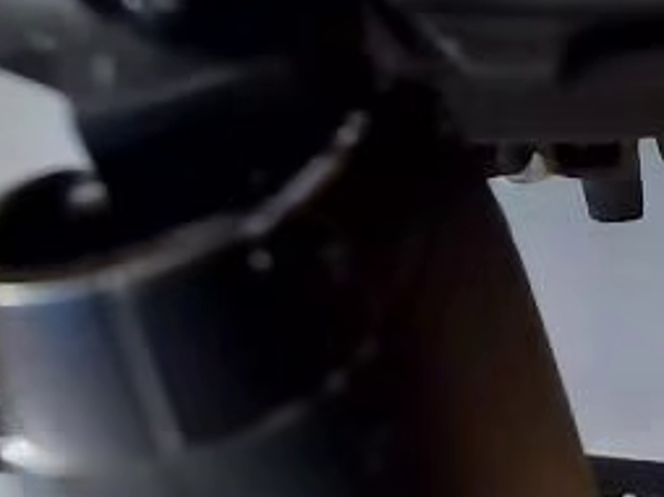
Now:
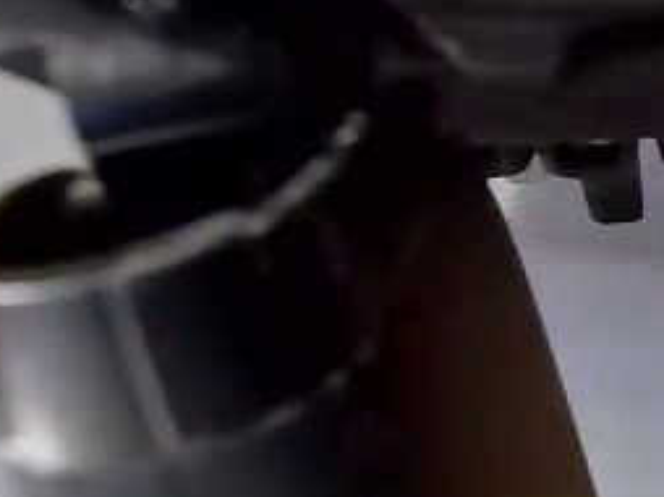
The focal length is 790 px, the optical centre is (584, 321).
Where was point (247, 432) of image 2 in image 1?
on the gripper
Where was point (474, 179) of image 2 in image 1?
on the gripper
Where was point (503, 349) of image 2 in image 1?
on the gripper
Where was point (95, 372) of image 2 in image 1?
on the gripper
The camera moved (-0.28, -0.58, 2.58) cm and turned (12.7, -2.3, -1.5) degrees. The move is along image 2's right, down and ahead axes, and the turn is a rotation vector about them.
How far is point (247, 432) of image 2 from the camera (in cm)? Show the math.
In image 1: it moves with the camera, so can't triangulate
Estimated depth ≈ 4.4 cm
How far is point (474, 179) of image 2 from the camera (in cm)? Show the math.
In image 1: it moves with the camera, so can't triangulate
Estimated depth ≈ 7.2 cm
